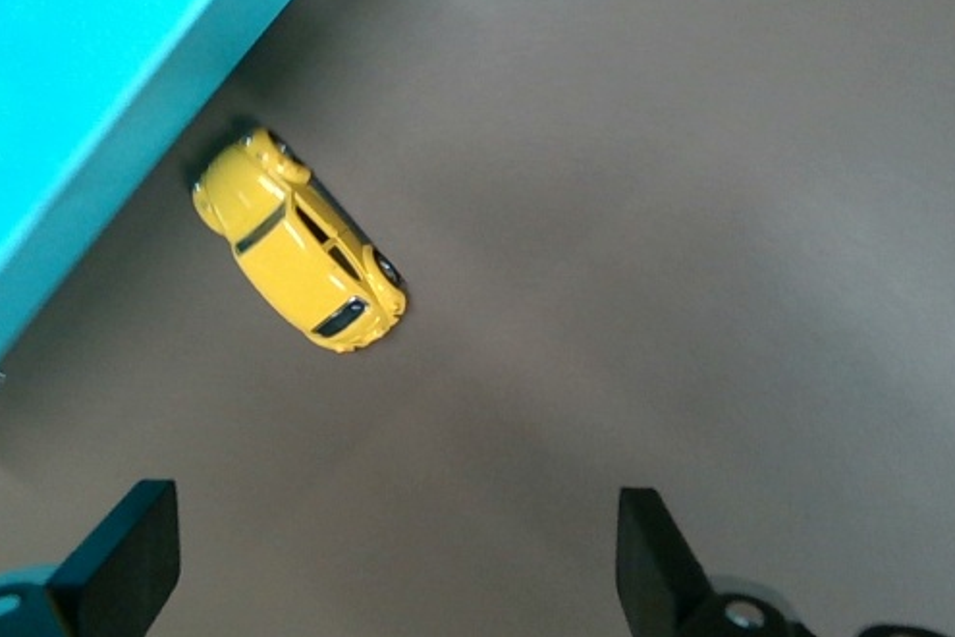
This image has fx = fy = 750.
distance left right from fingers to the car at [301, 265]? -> 5.0 centimetres left
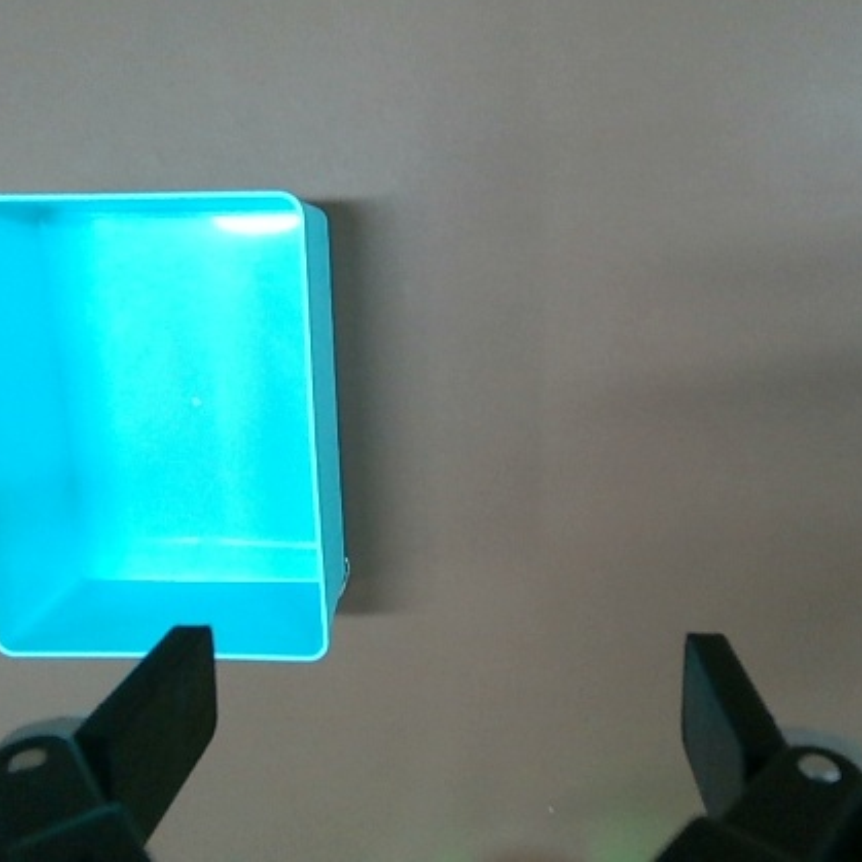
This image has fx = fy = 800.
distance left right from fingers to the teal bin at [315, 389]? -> 11.4 centimetres left
